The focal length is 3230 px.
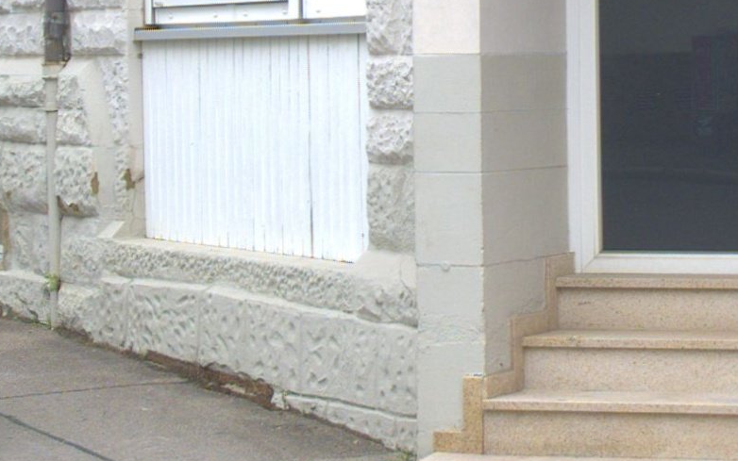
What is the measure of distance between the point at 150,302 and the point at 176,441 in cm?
188

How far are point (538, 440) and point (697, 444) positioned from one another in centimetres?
53

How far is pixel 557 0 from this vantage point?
10.8 metres

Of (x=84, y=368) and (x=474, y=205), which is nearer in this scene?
(x=474, y=205)

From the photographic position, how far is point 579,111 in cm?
1090

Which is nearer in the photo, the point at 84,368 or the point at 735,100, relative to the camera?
the point at 735,100

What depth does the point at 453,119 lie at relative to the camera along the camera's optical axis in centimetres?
1057

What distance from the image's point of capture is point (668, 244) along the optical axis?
36.2ft

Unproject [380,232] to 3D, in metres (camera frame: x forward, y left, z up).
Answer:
(11.84, -0.04, -0.01)

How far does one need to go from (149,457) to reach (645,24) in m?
2.30

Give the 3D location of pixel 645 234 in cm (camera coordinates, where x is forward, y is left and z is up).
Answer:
(1103, -94, -1)

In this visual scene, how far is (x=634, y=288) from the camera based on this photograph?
11.0 m

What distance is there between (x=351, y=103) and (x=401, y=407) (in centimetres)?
134

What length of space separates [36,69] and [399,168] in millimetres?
3981

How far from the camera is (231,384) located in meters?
12.6

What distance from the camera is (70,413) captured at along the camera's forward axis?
1209 cm

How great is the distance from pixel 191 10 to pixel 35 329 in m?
2.07

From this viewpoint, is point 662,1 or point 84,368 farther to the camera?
point 84,368

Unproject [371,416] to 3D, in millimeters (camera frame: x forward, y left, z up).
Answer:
(11482, -9, -652)

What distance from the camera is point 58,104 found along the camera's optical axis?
47.1 ft

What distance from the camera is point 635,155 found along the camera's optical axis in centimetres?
1103
